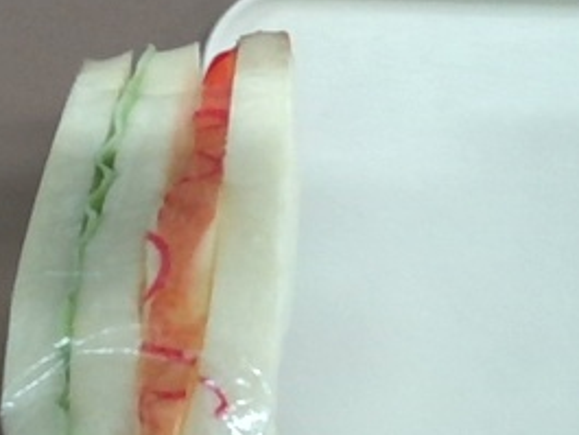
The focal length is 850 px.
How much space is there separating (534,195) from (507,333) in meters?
0.054

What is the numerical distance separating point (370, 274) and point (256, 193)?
18.1 cm

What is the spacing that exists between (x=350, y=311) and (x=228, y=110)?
179 millimetres

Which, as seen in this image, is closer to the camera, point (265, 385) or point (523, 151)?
point (265, 385)

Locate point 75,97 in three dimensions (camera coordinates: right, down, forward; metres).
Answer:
(-0.047, -0.026, 0.182)

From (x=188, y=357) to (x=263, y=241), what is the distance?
28 millimetres

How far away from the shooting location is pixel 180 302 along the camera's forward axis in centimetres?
14.4

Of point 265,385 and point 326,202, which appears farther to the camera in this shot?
point 326,202

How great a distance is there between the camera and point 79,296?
14.6 centimetres

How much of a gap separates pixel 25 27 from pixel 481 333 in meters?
0.216

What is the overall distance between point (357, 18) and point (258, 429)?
215 millimetres

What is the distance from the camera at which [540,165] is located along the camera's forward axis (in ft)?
1.077

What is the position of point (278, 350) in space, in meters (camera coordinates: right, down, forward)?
(-0.002, 0.024, 0.150)

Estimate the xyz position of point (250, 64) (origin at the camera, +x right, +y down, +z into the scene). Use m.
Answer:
(-0.009, -0.033, 0.183)

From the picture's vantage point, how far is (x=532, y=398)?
1.124 feet

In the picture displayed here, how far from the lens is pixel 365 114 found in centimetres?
32.7

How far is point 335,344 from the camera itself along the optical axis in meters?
0.340

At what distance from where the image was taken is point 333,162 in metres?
0.330

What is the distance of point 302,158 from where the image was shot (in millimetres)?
330

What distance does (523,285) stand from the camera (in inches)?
13.22
